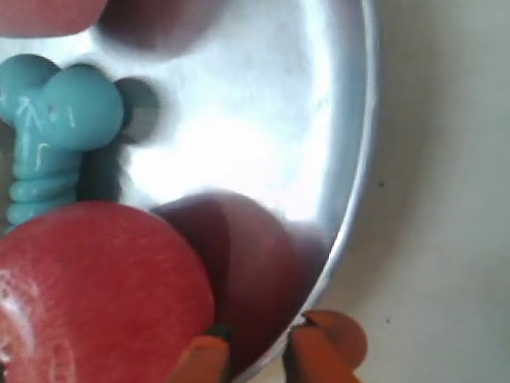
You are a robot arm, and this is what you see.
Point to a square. This photo doesn't show any square.
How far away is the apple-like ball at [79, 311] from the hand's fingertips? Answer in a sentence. The gap from the gripper tips to the apple-like ball at [79, 311] is around 2.3 inches.
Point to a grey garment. This photo doesn't show any grey garment.
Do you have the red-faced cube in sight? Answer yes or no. No.
